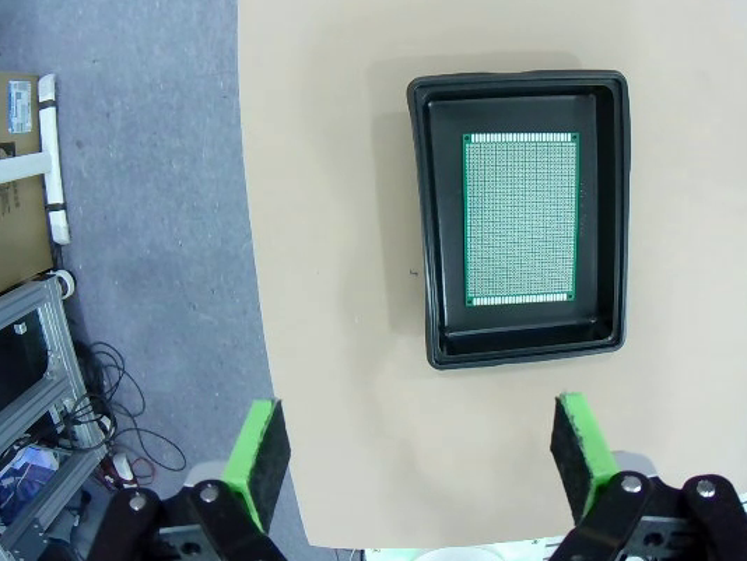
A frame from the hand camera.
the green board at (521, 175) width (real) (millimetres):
79
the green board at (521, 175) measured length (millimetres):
118
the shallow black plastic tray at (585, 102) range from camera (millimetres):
315
